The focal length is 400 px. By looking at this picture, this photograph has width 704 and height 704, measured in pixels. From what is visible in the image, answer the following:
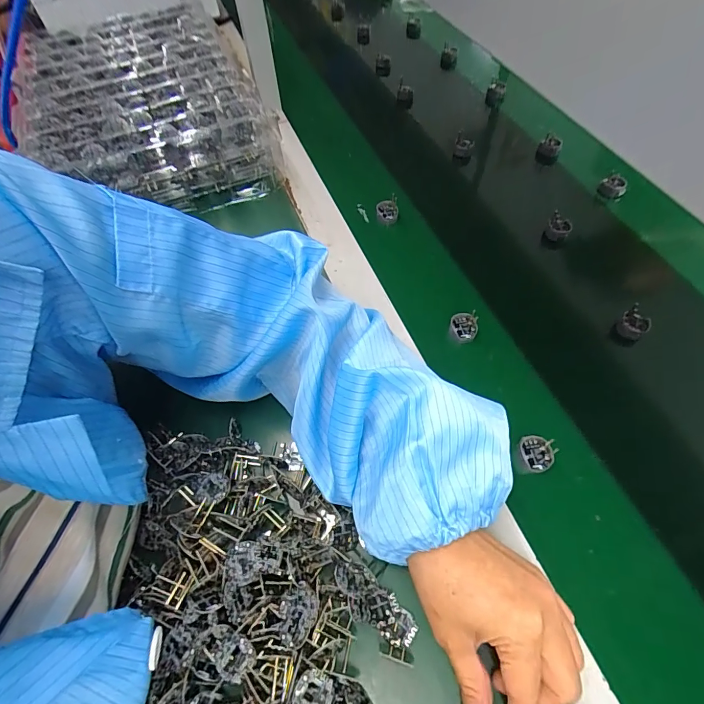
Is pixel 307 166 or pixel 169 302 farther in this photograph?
pixel 307 166

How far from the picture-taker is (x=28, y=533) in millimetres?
229

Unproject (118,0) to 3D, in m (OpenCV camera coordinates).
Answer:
(-0.418, -0.628, 0.731)

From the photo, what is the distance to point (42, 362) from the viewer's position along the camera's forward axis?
8.37 inches

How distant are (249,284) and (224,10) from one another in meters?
0.844

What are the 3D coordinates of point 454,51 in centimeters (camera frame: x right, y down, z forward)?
(18.3, -53.2, 71.9)

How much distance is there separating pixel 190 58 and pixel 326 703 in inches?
28.76

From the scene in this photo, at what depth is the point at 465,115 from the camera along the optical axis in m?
0.819

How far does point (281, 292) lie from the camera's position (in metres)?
0.323

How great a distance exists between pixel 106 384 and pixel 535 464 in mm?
334

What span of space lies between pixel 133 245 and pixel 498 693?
1.163 feet

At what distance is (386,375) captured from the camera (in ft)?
0.886

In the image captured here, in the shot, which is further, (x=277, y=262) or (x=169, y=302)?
(x=277, y=262)

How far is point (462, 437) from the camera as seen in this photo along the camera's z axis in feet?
0.830

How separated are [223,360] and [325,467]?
113mm

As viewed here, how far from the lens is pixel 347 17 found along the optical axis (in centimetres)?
119.6

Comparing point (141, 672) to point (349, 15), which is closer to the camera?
point (141, 672)

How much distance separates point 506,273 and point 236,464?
0.913 m

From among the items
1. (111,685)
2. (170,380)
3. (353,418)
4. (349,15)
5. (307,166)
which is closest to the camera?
(111,685)

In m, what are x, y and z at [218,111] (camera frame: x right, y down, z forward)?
(-0.162, -0.291, 0.492)

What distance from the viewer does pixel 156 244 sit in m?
0.241

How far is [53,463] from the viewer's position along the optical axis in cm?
19.6

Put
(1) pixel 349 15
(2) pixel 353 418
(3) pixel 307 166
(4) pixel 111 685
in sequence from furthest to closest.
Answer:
(1) pixel 349 15, (3) pixel 307 166, (2) pixel 353 418, (4) pixel 111 685
